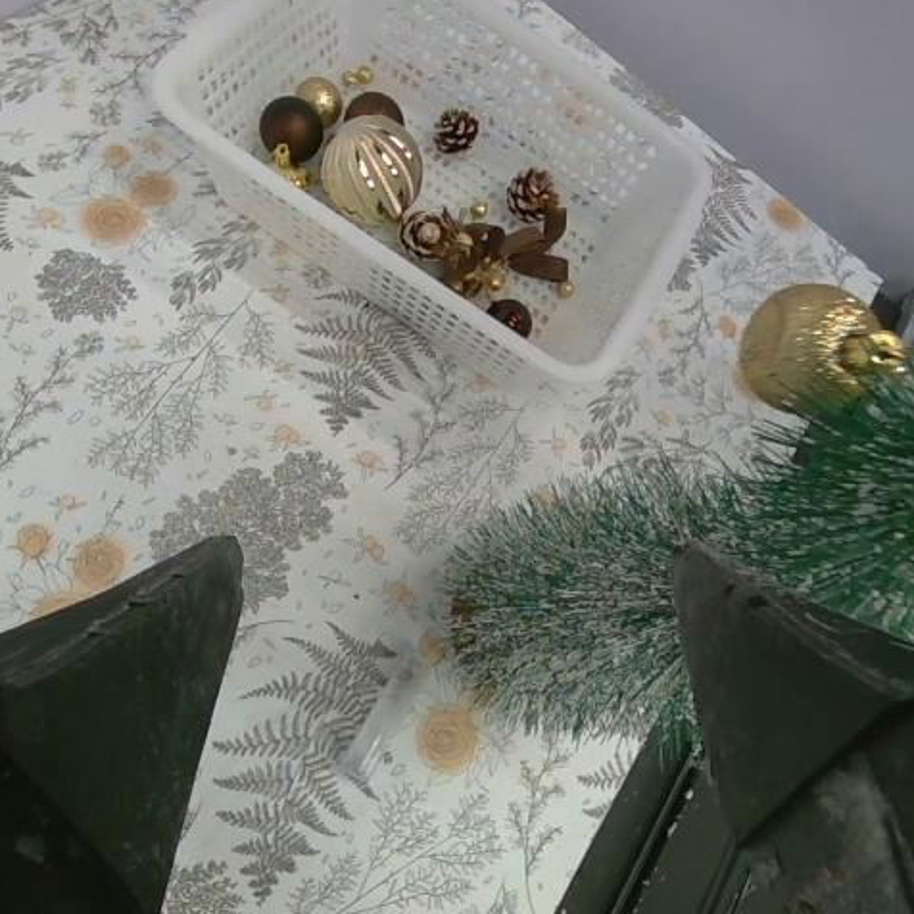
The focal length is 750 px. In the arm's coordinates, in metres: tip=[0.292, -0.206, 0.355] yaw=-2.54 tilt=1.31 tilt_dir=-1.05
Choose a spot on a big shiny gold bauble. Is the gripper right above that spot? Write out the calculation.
Big shiny gold bauble: at (371, 160)
Where the gripper would land: (293, 719)
Offset right in the image ≈ 0.008 m
Offset up in the image ≈ 0.369 m
Image right, in the arm's axes = (cos(yaw), sin(yaw)) = (cos(-2.54), sin(-2.54)) = (-0.824, -0.566)
Image up, in the arm's axes = (-sin(yaw), cos(yaw)) = (0.566, -0.824)
Move = offset right × image right + offset up × image up = 0.008 × (-0.824, -0.566) + 0.369 × (0.566, -0.824) = (0.202, -0.309) m
Goal = tip + move = (0.292, -0.206) + (0.202, -0.309) = (0.494, -0.515) m
Length of the move = √(0.202² + (-0.309)²) = 0.369 m
Lined up (within 0.02 m)? 0.369 ≥ 0.02, so no
